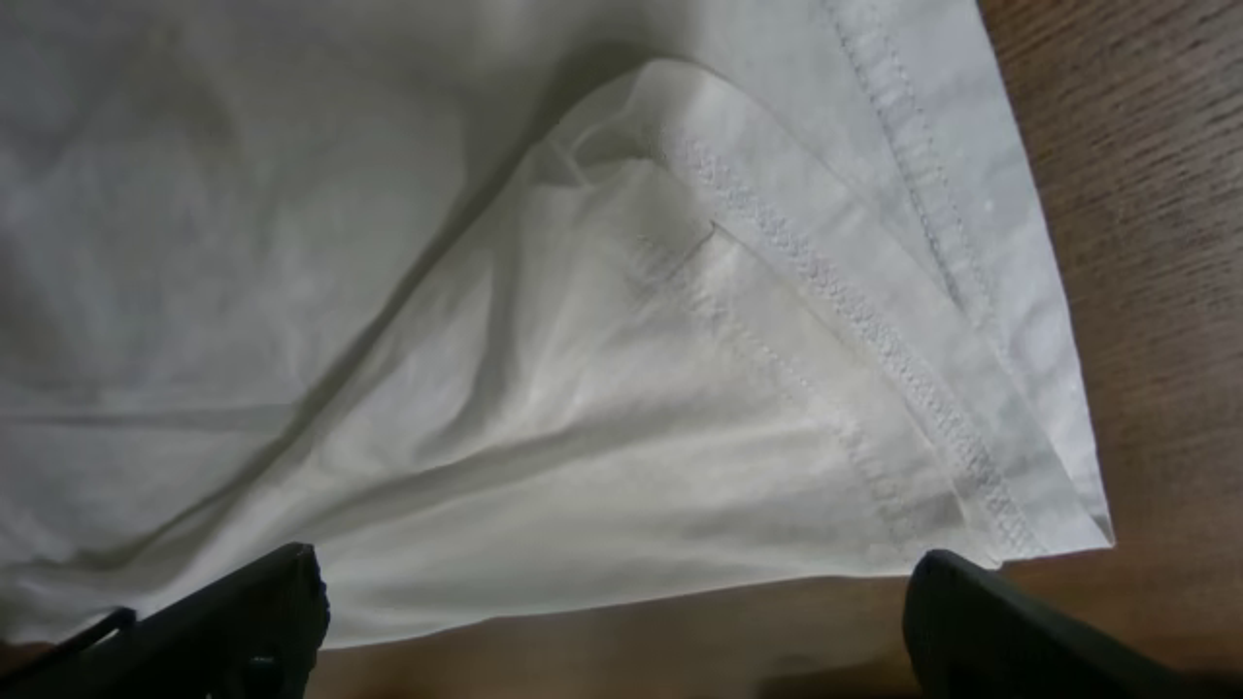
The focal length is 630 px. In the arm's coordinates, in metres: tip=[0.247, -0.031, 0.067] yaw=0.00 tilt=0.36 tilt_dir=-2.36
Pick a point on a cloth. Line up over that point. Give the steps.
Cloth: at (692, 379)
Spot straight below the gripper: (699, 298)
Error right in the picture ~ 0.000 m
Error up in the picture ~ -0.026 m
Picture right, in the arm's axes = (cos(yaw), sin(yaw)) = (cos(0.00), sin(0.00)) = (1.000, 0.000)
Picture up, in the arm's axes = (-sin(yaw), cos(yaw)) = (0.000, 1.000)
Move = error right * picture right + error up * picture up = 0.000 * (1.000, 0.000) + (-0.026) * (0.000, 1.000) = (0.000, -0.026) m
Target = tip + move = (0.247, -0.031) + (0.000, -0.026) = (0.247, -0.057) m
Length of the move = sqrt(0.000**2 + (-0.026)**2) = 0.026 m
Lined up before the move (within 0.02 m)? 0.026 >= 0.02, so no
